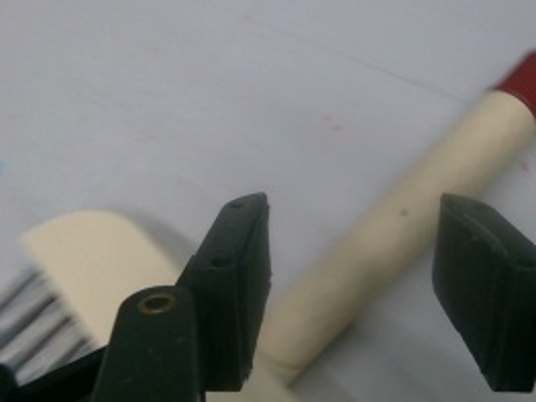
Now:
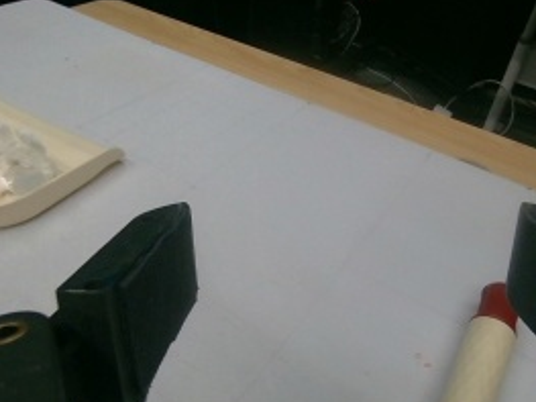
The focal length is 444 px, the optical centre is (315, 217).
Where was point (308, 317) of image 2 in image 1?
[200, 90]
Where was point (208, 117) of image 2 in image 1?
out of view
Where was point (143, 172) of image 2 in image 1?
out of view
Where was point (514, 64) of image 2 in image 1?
out of view
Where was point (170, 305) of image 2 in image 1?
on the gripper
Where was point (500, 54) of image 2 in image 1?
out of view
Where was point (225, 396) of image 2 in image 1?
[93, 187]
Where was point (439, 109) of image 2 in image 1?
out of view
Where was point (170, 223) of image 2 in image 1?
on the gripper
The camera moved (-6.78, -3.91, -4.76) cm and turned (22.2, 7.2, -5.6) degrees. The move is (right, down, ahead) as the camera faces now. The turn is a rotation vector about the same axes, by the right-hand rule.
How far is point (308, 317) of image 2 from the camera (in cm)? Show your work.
Same point in image 1: (200, 90)
Lens distortion: small
With the camera's turn undone = (200, 90) rotated by (-22.2, -7.2, 5.6) degrees = (148, 251)
Shift in x = 148 - 308 = -160 px
Pixels from centre = 148 - 315 = -167 px
Depth = (focal length * move right - pixels from centre * move ahead) / shift = (444 * (-6.78) - (-167) * (-4.76)) / (-160) = (-3010.32 - 794.92) / (-160) = -3805.24 / (-160) = 23.8 cm
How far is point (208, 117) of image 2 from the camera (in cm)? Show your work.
Same point in image 1: out of view, so can't triangulate
Depth by eye ~ 37.1 cm
